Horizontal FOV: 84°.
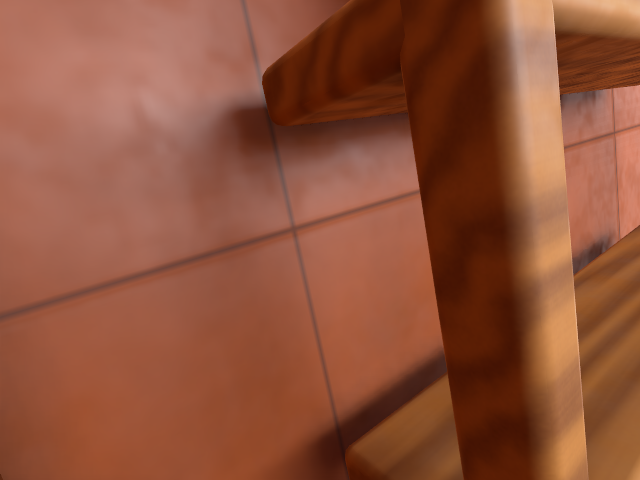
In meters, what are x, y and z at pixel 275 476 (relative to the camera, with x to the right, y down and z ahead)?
(-0.039, 0.207, 0.312)

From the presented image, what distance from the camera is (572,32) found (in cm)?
15.4

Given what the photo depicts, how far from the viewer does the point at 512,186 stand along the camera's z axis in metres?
0.125

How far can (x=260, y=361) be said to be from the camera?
0.299m

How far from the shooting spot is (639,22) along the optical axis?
18.1 centimetres

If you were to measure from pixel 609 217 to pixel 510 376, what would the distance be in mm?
786

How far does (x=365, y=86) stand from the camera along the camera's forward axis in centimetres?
17.6

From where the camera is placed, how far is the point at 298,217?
0.315m

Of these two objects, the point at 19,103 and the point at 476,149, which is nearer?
the point at 476,149

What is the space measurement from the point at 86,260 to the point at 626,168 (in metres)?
0.996

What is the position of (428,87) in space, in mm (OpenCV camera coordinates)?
(43, -60, 140)

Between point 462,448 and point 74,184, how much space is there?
269 mm

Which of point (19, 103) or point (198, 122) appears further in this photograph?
point (198, 122)

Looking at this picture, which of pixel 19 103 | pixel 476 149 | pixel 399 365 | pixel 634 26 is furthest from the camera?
pixel 399 365

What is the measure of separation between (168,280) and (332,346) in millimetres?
165

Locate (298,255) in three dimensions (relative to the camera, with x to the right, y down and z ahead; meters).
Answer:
(-0.019, 0.014, 0.316)

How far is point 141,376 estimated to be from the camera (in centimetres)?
24.8

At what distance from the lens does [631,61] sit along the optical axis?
28.8 centimetres

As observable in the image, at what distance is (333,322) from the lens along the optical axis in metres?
0.341

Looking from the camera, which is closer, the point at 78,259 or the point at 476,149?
the point at 476,149

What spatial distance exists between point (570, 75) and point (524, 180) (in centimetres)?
24.8

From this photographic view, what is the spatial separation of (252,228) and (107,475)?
0.196m

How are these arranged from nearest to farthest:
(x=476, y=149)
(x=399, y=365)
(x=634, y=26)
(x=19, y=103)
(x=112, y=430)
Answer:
(x=476, y=149) < (x=634, y=26) < (x=19, y=103) < (x=112, y=430) < (x=399, y=365)
